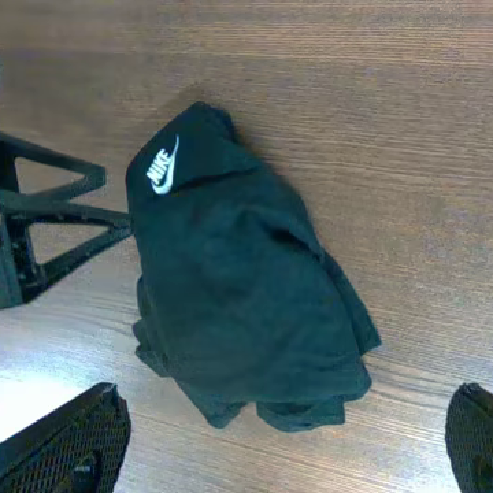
> Hooking the white Nike logo at (159, 173) and towing it rightward across the picture would take it which way, toward the centre or away from the centre?
Toward the centre
> Using clock directions with 12 straight ahead, is the white Nike logo at (159, 173) nearer 9 o'clock or 3 o'clock for someone behind the camera facing the same way?
9 o'clock
